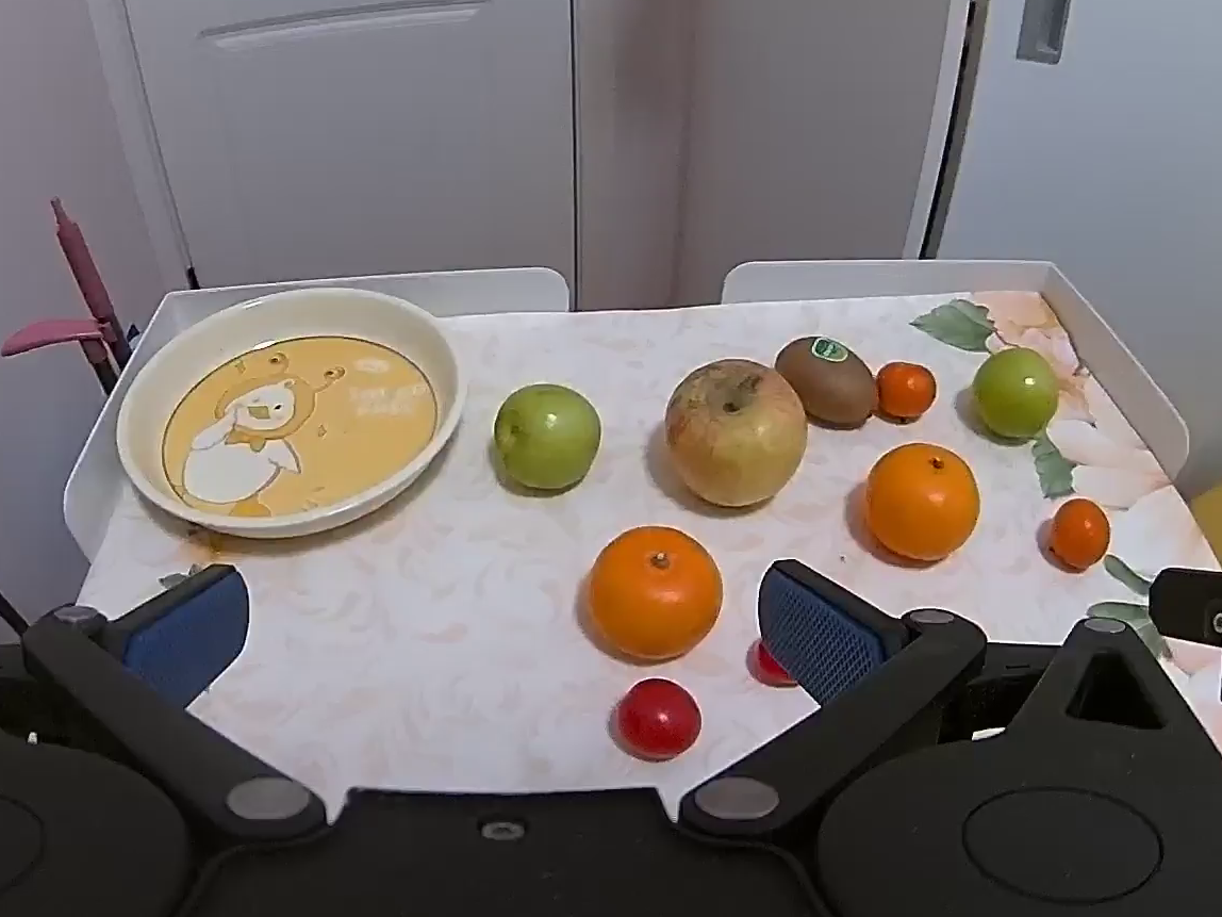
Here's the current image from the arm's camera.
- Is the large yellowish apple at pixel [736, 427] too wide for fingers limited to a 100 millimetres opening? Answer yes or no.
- No.
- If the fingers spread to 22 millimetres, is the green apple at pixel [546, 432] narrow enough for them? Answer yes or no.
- No.
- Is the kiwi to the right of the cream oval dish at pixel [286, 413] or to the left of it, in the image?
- Right.
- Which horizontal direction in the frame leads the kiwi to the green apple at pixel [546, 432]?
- Left.
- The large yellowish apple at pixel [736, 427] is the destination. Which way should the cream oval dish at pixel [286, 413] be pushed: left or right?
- Right.
